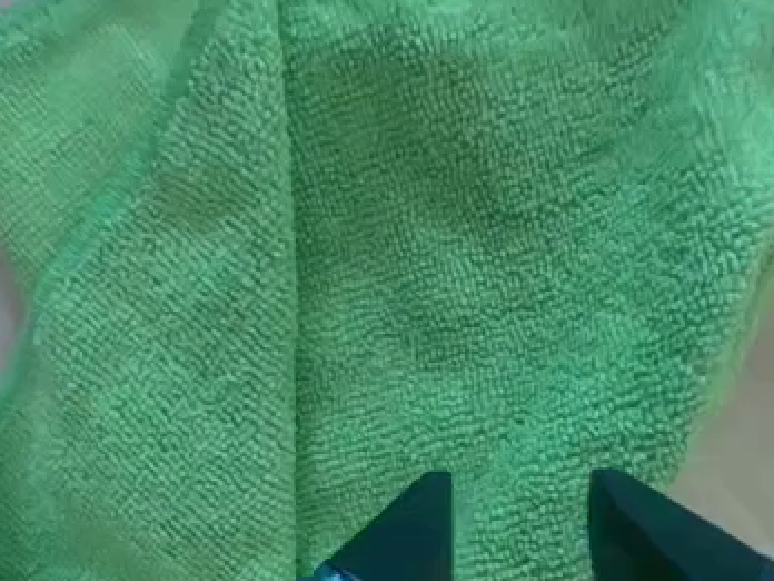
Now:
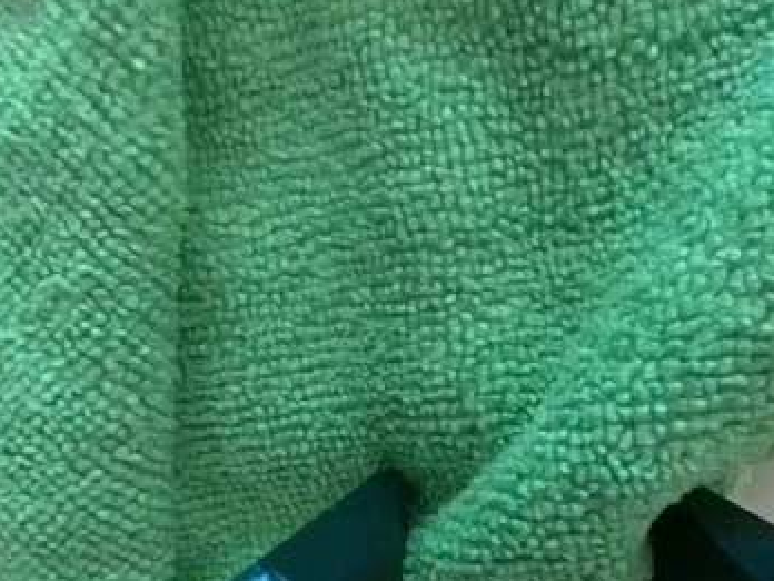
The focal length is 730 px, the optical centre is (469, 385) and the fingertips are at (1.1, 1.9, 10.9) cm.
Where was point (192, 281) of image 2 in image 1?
[301, 369]
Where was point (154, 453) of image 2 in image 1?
[285, 476]
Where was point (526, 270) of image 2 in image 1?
[504, 335]
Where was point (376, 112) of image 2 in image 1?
[409, 258]
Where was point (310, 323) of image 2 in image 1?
[371, 384]
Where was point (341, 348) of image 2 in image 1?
[390, 395]
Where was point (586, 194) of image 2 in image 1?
[534, 288]
